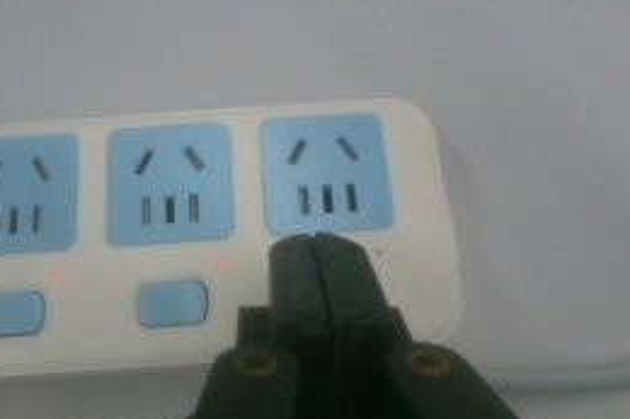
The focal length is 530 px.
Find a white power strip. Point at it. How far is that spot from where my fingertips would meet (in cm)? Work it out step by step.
Where the fingertips would meet: at (307, 272), depth ≈ 11.2 cm
White power strip: at (49, 248), depth ≈ 13.8 cm
Forward = object depth - fingertip depth = 13.8 - 11.2 = 2.6 cm
Right of the fingertips ≈ -6.5 cm
Down from the fingertips ≈ -0.5 cm
Distance = √(forward² + right² + down²) = √(2.6² + (-6.5)² + (-0.5)²) = 7.0 cm
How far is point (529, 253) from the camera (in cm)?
16.7
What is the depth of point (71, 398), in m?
0.156
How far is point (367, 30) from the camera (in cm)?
18.8
